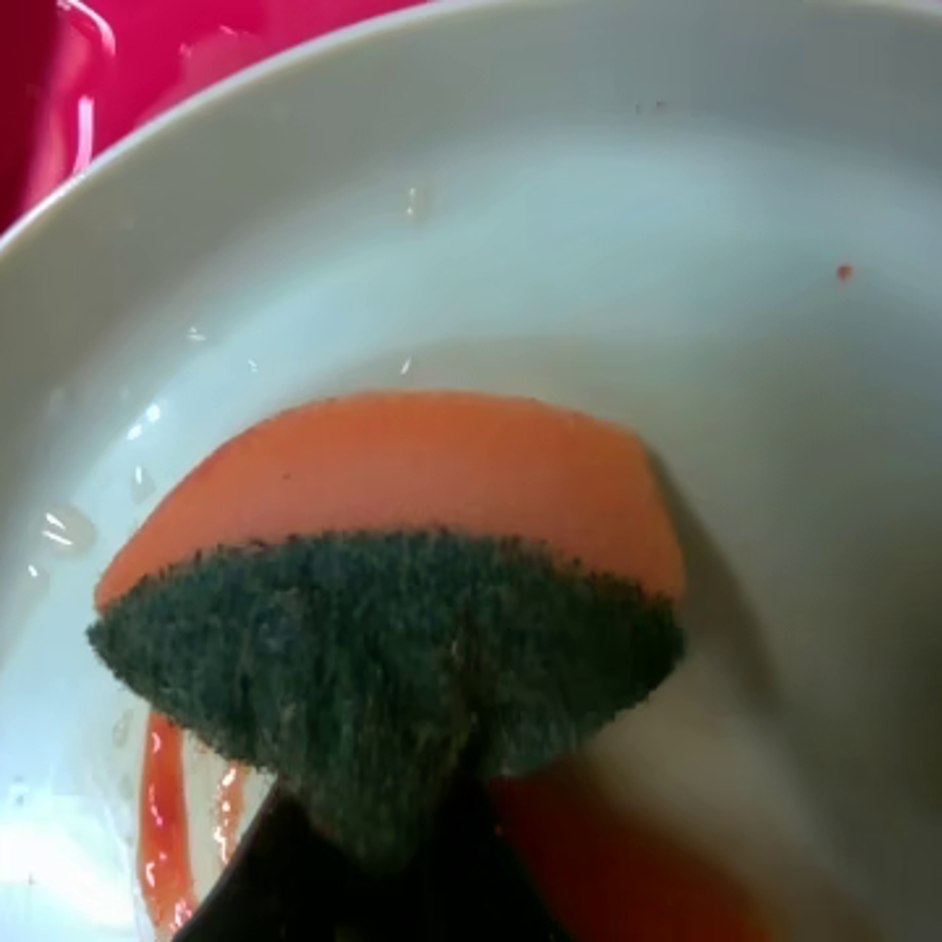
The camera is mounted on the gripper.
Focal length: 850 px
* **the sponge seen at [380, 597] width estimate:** 0.053 metres.
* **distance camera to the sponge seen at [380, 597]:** 0.069 metres.
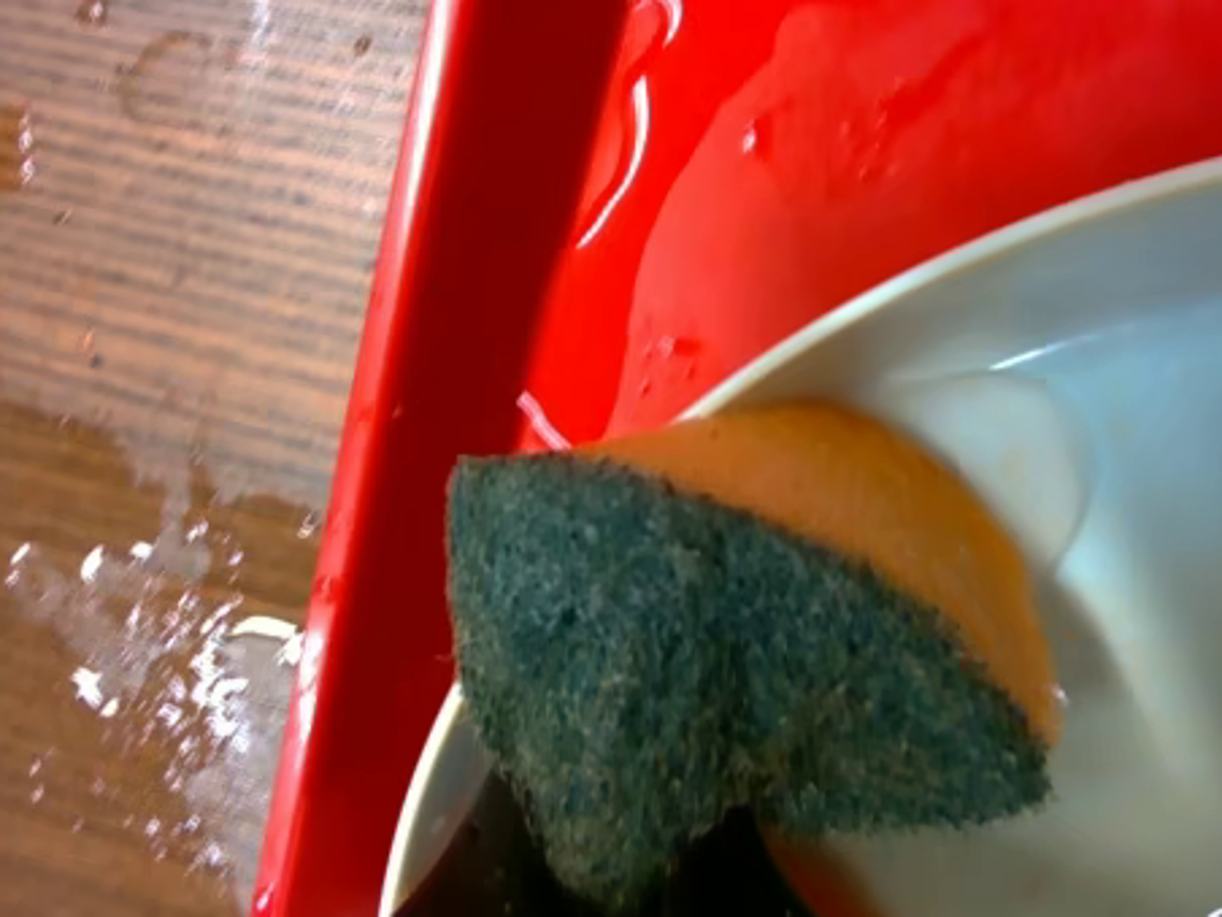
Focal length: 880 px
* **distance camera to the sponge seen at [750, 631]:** 0.065 metres.
